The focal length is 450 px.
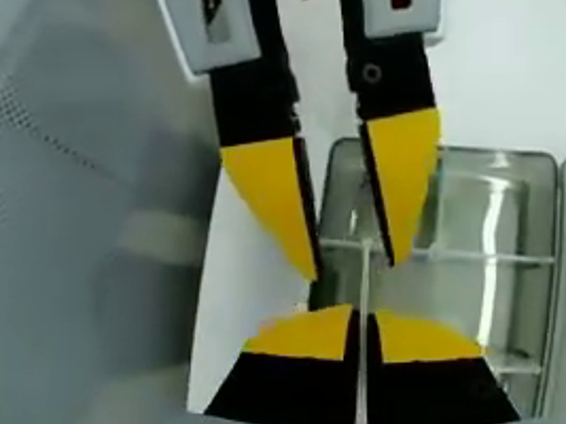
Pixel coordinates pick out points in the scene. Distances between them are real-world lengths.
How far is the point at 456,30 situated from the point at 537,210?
13.1 centimetres

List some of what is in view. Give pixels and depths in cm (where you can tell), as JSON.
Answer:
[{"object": "divider", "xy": [361, 289]}, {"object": "box", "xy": [490, 230], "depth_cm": 23.5}]

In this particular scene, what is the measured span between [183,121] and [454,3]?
204 mm

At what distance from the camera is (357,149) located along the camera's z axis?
0.735ft

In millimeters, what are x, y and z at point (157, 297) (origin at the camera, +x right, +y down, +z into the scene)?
(-94, 67, 328)

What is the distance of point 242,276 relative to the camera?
0.903 ft

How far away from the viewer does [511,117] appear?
240mm

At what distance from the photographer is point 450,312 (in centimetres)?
23.5

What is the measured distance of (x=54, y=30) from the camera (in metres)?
0.221

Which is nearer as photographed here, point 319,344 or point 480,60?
point 319,344

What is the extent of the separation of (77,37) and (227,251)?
0.158 metres

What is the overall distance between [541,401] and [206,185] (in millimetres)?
260

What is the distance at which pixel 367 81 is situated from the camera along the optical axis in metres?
0.115

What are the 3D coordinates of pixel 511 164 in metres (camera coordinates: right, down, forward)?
(0.115, -0.021, 0.206)

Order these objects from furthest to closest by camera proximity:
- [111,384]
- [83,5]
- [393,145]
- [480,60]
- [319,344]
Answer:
[111,384], [480,60], [83,5], [393,145], [319,344]

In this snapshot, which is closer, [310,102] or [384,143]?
[384,143]

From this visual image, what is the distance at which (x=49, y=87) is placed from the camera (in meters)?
0.235

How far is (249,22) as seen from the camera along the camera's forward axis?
113mm
